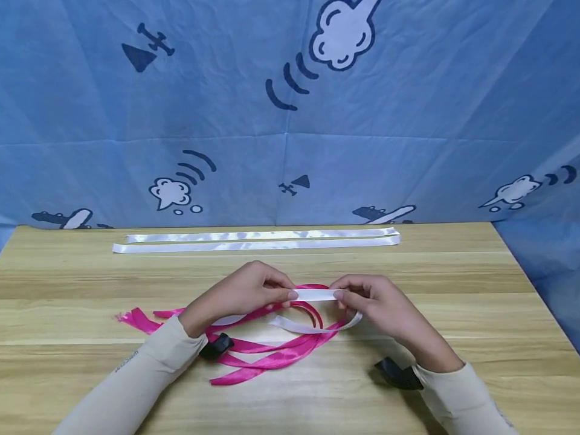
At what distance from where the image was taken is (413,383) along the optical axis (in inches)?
15.19

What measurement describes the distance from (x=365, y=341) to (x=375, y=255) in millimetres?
180

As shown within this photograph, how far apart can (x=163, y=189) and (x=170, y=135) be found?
0.124 metres

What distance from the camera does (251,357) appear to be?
0.446 m

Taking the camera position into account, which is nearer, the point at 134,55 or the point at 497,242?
the point at 134,55

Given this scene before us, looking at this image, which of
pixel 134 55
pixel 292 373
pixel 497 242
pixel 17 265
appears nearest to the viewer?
pixel 134 55

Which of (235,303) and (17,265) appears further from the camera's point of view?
(17,265)

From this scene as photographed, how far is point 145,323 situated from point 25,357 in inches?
7.24

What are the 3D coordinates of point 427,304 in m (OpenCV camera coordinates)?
(0.235, 0.167, 0.533)

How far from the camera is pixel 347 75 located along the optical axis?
1.216 ft

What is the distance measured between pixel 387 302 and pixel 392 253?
0.737ft

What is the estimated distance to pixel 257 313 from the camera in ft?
1.599

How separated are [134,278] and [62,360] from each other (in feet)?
0.545

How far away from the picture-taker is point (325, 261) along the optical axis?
0.565 m

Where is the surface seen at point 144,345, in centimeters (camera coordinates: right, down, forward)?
(-17.7, 17.3, 33.2)

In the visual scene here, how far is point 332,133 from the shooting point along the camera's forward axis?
1.447 feet

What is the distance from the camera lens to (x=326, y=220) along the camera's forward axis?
605mm

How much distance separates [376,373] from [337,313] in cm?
10.8

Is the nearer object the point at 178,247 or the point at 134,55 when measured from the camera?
the point at 134,55

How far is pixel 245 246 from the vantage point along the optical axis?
567 millimetres

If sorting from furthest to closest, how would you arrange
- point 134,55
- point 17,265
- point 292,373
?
point 17,265 > point 292,373 > point 134,55

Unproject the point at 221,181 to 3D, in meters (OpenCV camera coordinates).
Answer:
(-0.120, -0.069, 0.494)

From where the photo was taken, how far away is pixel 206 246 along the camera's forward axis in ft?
1.816
